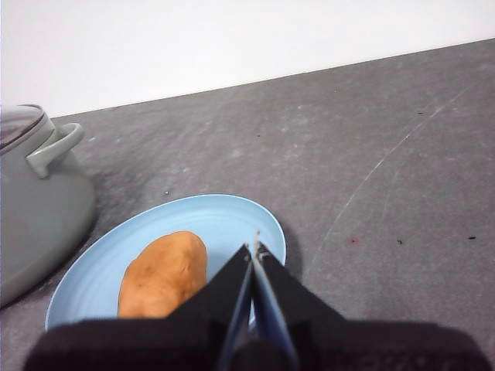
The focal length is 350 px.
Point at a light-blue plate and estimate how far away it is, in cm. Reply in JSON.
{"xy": [226, 220], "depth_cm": 35.3}
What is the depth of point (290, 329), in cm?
7.2
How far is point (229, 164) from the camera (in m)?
0.475
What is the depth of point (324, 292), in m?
0.263
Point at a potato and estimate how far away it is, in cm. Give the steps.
Position in the image: (167, 273)
Edge pixels: (118, 311), (203, 243)
Apparent size = √((203 − 118)² + (311 − 243)²) = 109 px
Actual size ≈ 7.8 cm
Depth = focal length × actual size / apparent size = 350 × 7.8 / 109 = 25.0 cm
